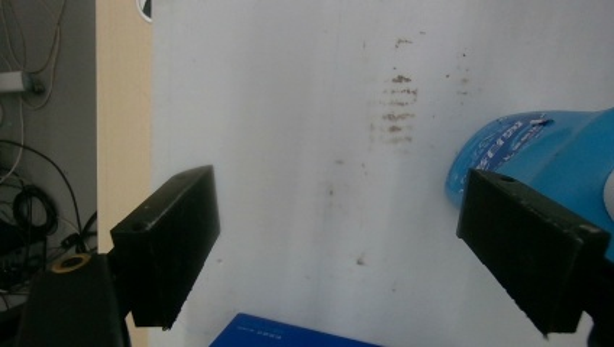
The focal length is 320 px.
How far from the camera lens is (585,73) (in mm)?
256

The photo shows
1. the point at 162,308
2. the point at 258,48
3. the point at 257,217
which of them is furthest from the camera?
the point at 257,217

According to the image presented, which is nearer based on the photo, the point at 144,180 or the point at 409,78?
the point at 409,78

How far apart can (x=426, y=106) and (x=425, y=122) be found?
0.014m

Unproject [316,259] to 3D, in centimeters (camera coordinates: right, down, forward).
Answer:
(0.9, 8.9, 32.5)

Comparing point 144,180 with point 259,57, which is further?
point 144,180

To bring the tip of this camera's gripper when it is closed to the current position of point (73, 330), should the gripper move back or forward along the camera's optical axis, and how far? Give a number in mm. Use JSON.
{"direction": "back", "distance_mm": 63}

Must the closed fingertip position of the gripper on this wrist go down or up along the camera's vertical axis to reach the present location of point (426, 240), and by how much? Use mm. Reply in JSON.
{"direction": "down", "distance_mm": 56}

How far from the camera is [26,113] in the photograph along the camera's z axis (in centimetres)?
119.7

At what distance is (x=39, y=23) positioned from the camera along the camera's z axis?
114.4 cm

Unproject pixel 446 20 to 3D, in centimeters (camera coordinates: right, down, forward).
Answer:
(12.2, -13.5, 27.4)

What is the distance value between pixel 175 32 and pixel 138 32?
0.064 metres

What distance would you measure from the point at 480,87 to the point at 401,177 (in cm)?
10.3

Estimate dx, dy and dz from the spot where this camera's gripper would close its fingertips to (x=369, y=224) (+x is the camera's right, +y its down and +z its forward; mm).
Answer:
(52, 43, 195)

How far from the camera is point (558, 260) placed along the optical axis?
64mm

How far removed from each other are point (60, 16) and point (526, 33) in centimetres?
144.8

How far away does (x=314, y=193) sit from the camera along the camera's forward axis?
31.8 centimetres

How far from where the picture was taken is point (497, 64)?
0.269 m

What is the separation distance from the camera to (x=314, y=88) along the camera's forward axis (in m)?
0.306

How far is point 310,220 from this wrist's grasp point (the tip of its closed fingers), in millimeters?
213

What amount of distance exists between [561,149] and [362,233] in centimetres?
19.0

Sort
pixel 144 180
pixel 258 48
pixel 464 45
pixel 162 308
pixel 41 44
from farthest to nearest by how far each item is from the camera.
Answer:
pixel 41 44
pixel 144 180
pixel 258 48
pixel 464 45
pixel 162 308

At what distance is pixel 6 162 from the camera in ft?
4.079

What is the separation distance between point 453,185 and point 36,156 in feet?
4.950

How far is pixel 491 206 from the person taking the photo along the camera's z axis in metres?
0.084

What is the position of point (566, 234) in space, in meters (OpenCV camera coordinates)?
(0.051, 0.012, 0.062)
